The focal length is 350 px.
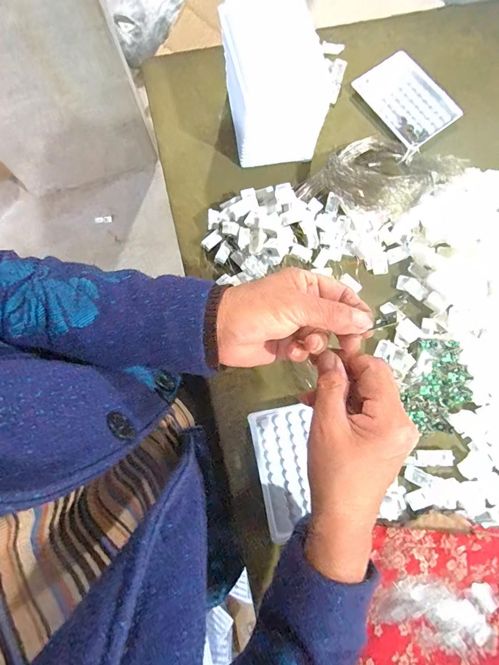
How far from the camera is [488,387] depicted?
400mm

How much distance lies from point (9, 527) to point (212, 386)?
0.246 meters

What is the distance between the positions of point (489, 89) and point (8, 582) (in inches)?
28.72

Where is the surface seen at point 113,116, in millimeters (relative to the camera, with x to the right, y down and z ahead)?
(-393, -626, 1002)

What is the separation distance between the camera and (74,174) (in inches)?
45.02

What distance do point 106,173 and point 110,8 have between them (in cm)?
56.5

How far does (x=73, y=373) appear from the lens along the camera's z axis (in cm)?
23.5

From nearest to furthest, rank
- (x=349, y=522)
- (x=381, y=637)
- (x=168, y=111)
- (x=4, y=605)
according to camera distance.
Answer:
(x=4, y=605), (x=349, y=522), (x=381, y=637), (x=168, y=111)

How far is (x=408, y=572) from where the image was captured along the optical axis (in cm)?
35.9

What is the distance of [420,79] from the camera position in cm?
48.8

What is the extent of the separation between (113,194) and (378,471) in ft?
4.270

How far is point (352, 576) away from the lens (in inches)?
8.98

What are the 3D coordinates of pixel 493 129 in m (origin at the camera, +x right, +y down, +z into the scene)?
(0.337, -0.280, 0.478)

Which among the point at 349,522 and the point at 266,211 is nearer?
the point at 349,522

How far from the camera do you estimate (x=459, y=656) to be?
1.087 ft

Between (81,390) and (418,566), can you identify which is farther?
(418,566)

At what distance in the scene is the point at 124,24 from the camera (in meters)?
1.220

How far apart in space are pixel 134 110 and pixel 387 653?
1258 millimetres

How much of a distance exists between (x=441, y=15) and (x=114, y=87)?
2.556 feet

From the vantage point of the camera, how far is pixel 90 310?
0.259 m

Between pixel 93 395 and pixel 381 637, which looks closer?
pixel 93 395

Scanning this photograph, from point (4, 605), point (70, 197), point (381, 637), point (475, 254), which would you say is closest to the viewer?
point (4, 605)

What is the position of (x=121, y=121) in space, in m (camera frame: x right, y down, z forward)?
(-0.380, -0.624, 1.026)
